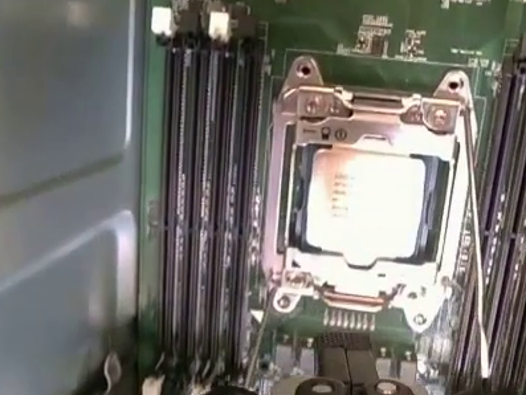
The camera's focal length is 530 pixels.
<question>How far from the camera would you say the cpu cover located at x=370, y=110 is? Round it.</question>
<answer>0.19 m</answer>
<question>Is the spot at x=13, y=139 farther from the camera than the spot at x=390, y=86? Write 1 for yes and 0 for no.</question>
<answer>0</answer>
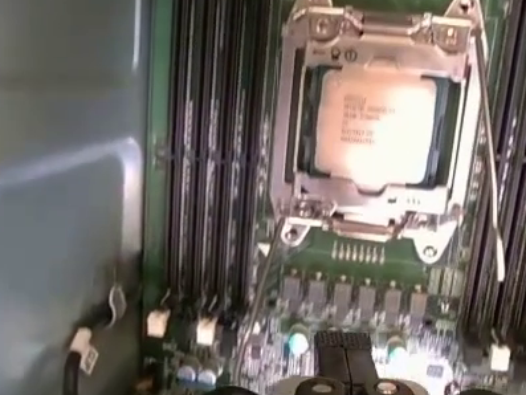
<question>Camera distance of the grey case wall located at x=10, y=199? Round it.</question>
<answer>0.14 m</answer>
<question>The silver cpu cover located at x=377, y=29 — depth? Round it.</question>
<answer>0.18 m</answer>
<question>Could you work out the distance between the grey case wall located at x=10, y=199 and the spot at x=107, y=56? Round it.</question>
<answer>0.06 m</answer>
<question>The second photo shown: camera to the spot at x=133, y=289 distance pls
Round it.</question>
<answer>0.23 m</answer>
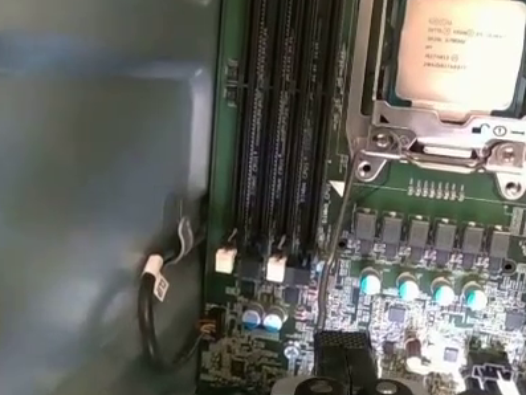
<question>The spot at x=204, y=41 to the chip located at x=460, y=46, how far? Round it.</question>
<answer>0.09 m</answer>
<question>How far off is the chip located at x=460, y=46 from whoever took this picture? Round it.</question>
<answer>0.18 m</answer>
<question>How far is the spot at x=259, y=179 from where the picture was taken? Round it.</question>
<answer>0.21 m</answer>
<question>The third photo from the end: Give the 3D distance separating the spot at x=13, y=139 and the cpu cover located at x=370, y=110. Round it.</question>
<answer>0.11 m</answer>
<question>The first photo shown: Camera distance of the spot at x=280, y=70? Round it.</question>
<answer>0.20 m</answer>
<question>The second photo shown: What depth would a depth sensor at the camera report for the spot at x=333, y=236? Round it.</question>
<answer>0.21 m</answer>
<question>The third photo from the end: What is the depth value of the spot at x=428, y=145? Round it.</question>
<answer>0.18 m</answer>
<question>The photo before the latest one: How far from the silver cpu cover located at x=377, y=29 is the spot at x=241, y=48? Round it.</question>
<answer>0.05 m</answer>
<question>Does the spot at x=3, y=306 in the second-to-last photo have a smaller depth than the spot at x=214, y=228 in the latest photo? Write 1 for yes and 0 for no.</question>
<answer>1</answer>
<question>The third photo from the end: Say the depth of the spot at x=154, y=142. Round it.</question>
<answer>0.21 m</answer>
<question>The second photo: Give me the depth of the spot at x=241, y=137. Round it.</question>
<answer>0.21 m</answer>
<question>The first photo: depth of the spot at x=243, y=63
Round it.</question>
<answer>0.19 m</answer>
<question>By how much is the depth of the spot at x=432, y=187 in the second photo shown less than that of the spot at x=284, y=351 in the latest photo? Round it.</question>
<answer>0.03 m</answer>
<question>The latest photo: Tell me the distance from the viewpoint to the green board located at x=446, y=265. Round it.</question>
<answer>0.20 m</answer>
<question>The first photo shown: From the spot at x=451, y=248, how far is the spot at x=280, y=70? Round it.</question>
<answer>0.09 m</answer>
